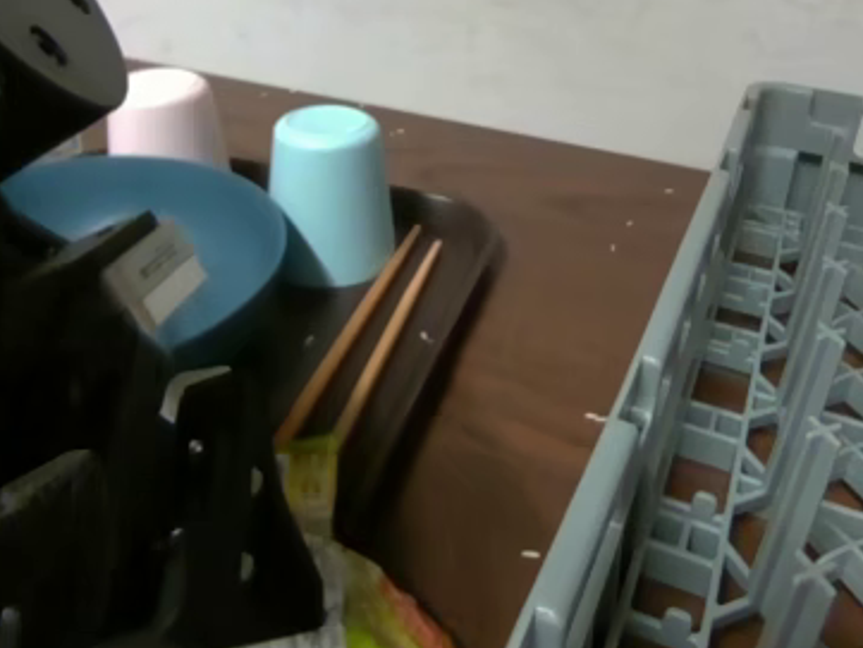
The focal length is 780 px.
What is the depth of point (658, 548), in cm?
27.9
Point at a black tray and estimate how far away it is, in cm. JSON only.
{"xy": [309, 314], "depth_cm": 40.9}
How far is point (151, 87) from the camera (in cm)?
45.0
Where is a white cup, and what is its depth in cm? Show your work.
Location: (166, 123)
Edge pixels: (166, 156), (177, 71)
Apparent size = sqrt((177 - 166)**2 + (156 - 71)**2) = 86 px
True size ~ 5.2 cm
Distance = focal length * true size / apparent size = 780 * 5.2 / 86 = 47.2 cm
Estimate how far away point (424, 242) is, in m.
0.473
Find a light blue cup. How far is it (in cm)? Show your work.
Location: (331, 190)
Edge pixels: (319, 105), (341, 286)
Apparent size = sqrt((341 - 319)**2 + (286 - 105)**2) = 182 px
True size ~ 10.0 cm
Distance = focal length * true size / apparent size = 780 * 10.0 / 182 = 42.9 cm
